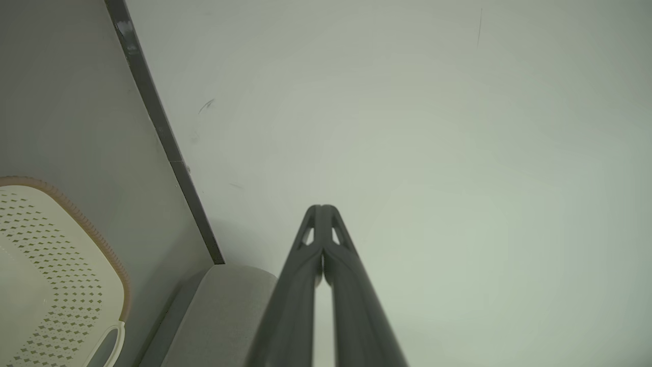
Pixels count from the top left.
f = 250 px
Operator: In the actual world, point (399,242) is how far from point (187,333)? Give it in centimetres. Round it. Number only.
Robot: 71
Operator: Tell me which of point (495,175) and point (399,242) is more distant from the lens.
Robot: point (399,242)
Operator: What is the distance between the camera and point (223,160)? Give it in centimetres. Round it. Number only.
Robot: 76
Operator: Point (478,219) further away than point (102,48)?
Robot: yes
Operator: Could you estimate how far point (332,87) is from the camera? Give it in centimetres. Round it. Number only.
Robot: 66
